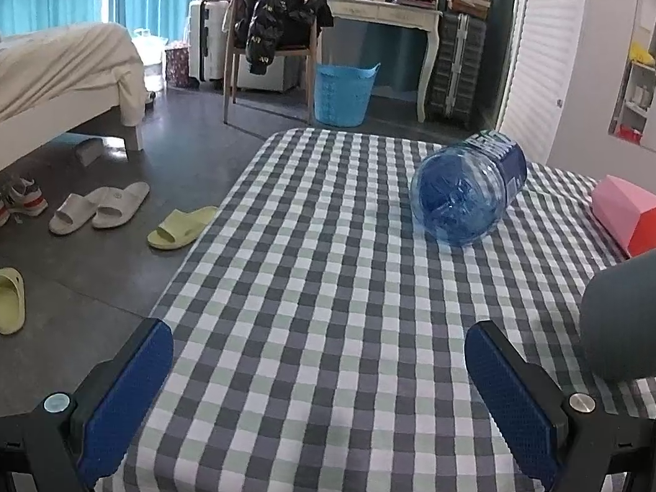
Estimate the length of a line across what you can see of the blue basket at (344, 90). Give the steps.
True size ≈ 29.4 cm
Edge pixels: (314, 95), (370, 95)
Apparent size = 370 - 314 = 56 px
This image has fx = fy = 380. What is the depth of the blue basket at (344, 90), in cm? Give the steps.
Distance from the camera = focal length · true size / apparent size = 380 · 29.4 / 56 = 199.5 cm
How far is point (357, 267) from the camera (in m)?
0.237
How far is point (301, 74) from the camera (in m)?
2.534
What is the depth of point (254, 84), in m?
2.462
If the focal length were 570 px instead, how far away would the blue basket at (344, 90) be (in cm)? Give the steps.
Distance from the camera = focal length · true size / apparent size = 570 · 29.4 / 56 = 299.2 cm
